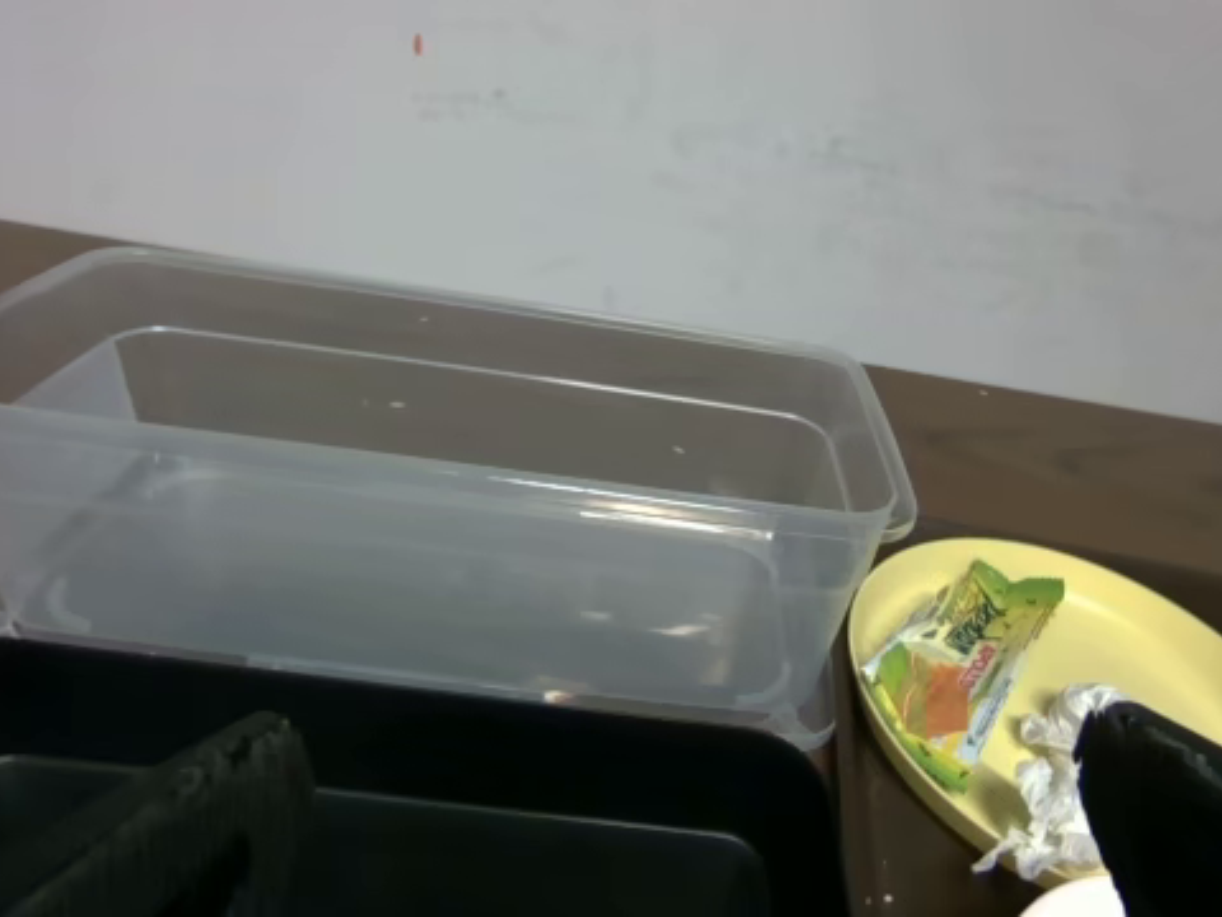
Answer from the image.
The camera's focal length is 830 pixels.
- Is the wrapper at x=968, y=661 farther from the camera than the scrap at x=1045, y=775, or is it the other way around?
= wrapper
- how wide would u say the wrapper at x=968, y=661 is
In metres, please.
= 0.048
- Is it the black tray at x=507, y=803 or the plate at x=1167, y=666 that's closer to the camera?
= black tray
